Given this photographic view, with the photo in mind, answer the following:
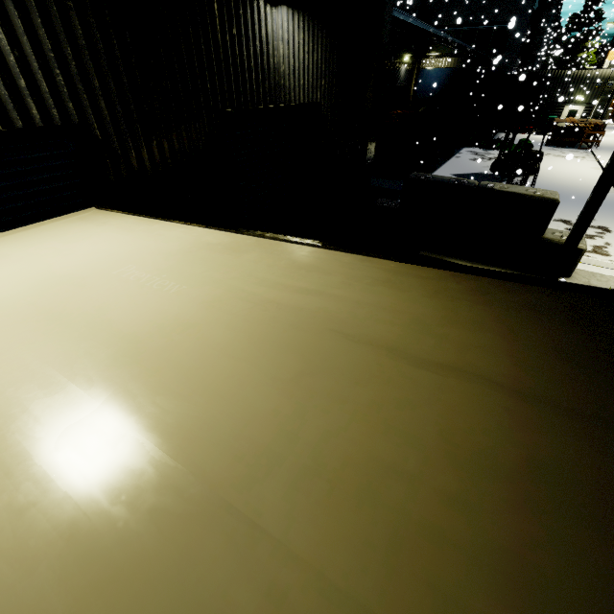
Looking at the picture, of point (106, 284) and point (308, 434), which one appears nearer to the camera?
point (308, 434)

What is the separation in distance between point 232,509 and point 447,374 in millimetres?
790

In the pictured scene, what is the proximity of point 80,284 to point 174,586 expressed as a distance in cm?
182

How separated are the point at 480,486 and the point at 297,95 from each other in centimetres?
696

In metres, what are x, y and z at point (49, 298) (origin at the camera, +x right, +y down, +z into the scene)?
(-1.48, -0.05, 1.76)

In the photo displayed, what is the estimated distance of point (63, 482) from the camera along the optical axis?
854 mm

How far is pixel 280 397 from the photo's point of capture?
1043 millimetres

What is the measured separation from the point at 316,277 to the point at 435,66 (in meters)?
34.0

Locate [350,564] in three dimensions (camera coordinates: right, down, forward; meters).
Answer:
(0.09, 0.55, 0.66)

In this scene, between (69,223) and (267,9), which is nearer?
(69,223)

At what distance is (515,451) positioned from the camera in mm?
831

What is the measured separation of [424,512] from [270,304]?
3.47 ft

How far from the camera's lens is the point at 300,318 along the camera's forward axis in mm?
1421

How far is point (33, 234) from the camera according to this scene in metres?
2.84

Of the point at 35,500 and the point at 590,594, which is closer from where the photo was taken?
the point at 590,594

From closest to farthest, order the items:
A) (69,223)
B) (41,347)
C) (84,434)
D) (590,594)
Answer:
1. (590,594)
2. (84,434)
3. (41,347)
4. (69,223)

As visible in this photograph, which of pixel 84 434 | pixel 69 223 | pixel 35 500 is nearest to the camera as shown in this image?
pixel 35 500

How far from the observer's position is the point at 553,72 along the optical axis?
93.1 ft

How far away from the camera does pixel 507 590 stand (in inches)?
23.8

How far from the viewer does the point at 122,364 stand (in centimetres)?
125

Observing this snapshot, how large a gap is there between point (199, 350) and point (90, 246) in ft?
6.12

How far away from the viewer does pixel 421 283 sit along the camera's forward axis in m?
1.60

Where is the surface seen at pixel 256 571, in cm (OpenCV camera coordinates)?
(-11, 57, 66)
